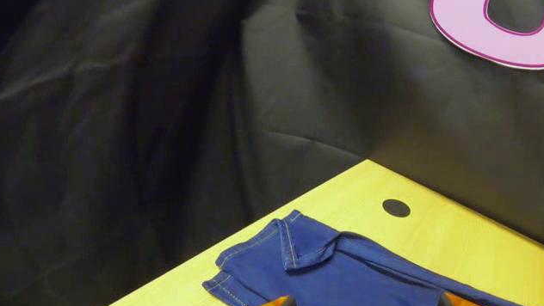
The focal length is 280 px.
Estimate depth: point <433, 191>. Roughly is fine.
50 cm.

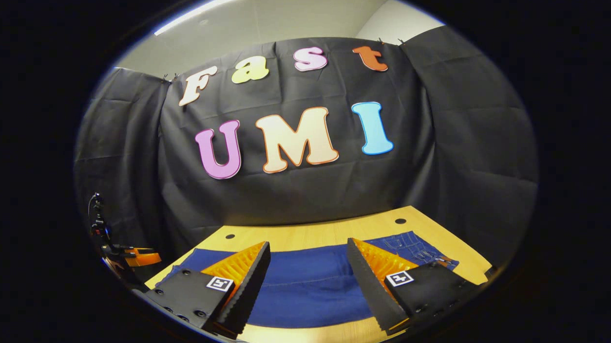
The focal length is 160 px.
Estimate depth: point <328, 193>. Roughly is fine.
80 cm.

